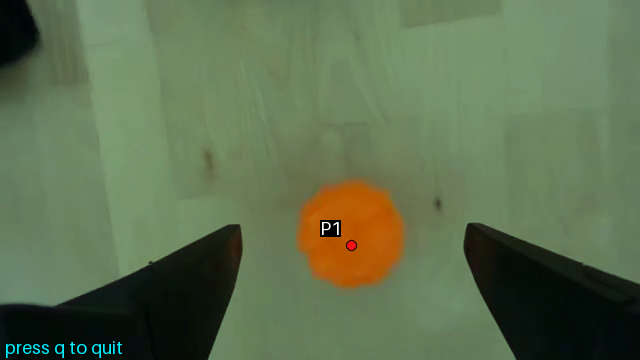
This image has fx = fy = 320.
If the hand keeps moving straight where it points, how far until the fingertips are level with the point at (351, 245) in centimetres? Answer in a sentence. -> Counting only the direction the gripper points, the point at (351, 245) is ahead of the jaw tips by 5.4 cm.
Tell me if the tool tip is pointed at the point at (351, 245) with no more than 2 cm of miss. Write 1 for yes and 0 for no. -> 0
